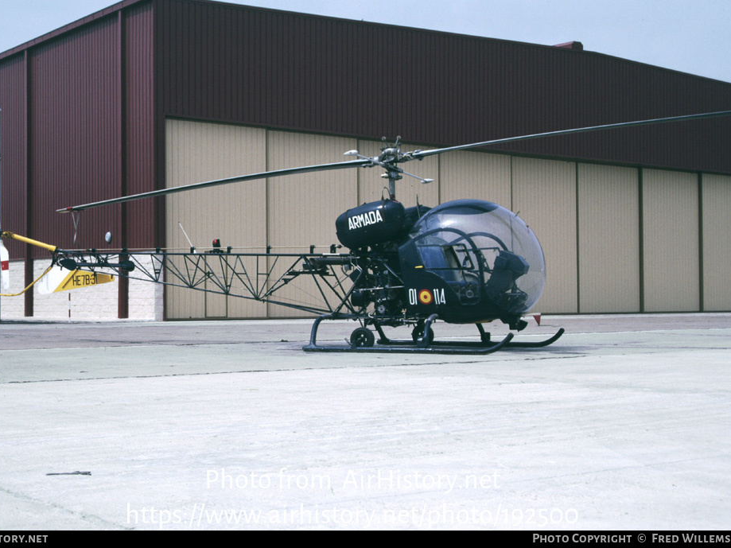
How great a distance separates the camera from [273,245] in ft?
106

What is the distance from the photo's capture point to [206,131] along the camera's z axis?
30.4 m

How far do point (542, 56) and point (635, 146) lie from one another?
22.8 feet

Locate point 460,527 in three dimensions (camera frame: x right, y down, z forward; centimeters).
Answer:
(41, 108, 362)

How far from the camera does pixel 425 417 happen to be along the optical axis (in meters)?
6.71

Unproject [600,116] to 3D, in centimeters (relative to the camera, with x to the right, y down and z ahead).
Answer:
(1074, -721, 3904)

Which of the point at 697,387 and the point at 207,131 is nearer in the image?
the point at 697,387

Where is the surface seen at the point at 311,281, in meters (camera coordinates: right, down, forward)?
(-2.07, 0.31, 32.54)

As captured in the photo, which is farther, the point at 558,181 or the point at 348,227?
the point at 558,181

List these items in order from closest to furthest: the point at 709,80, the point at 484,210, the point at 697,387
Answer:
the point at 697,387
the point at 484,210
the point at 709,80

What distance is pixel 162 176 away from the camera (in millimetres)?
29366

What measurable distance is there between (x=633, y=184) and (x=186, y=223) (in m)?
22.5

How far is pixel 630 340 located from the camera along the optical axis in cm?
1710

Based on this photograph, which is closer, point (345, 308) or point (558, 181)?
point (345, 308)

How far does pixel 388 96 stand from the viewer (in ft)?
112

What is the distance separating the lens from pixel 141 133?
2957 cm

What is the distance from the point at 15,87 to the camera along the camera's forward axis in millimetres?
35129

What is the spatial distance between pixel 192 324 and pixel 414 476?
23.5m

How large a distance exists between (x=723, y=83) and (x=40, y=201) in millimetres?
33601

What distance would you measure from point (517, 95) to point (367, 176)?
799cm

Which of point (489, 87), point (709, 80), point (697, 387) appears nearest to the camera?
point (697, 387)

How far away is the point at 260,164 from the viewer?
31.5m

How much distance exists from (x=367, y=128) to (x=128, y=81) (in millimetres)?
9271
